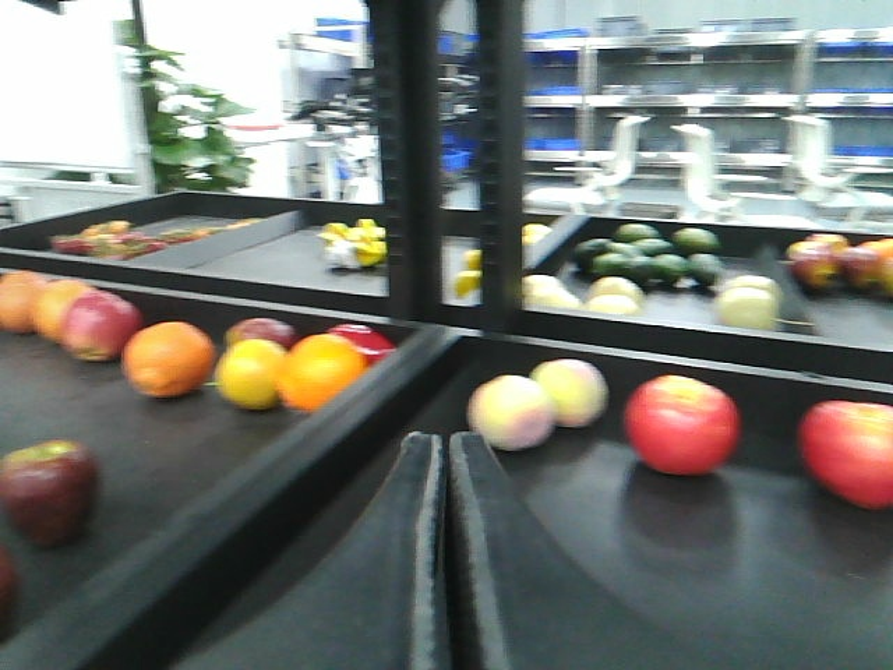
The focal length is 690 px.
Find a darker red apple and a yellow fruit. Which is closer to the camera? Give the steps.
Darker red apple: pixel (46, 489), depth ≈ 54.4 cm
Yellow fruit: pixel (253, 374), depth ≈ 77.7 cm
Comparison: 54.4 < 77.7
Closer: darker red apple
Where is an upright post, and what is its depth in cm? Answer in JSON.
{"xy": [410, 154], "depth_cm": 86.4}
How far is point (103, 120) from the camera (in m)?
1.90
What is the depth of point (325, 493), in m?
0.58
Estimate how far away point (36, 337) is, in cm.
106.4
